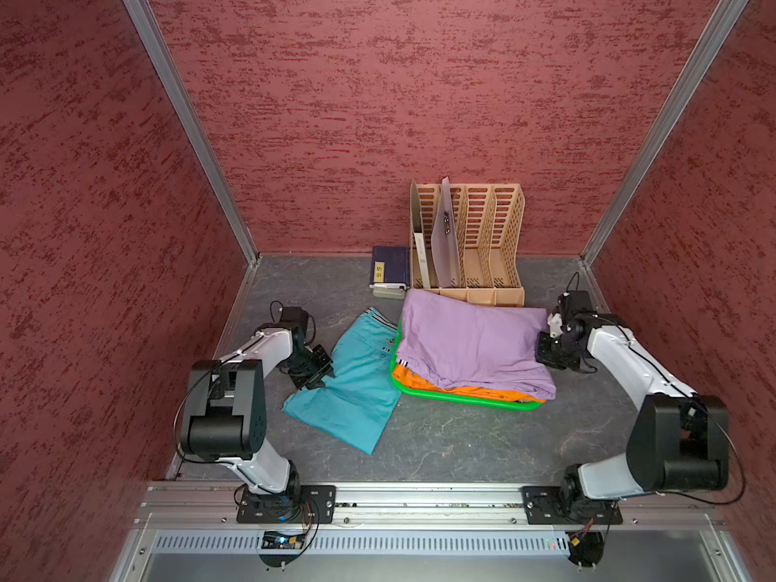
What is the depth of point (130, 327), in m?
0.717
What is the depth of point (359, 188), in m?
1.061
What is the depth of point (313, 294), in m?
1.127
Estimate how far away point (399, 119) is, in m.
0.892
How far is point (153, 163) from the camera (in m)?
0.780
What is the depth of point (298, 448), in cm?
83.5
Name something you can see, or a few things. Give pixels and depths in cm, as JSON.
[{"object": "white booklet in organizer", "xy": [422, 258], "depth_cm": 92.6}, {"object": "dark blue book", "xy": [392, 262], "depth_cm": 121.8}, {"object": "aluminium front rail", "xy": [673, 532], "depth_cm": 77.3}]
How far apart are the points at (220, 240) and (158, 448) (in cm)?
57.5
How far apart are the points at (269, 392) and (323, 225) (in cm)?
54.7
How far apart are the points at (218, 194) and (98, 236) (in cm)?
43.9
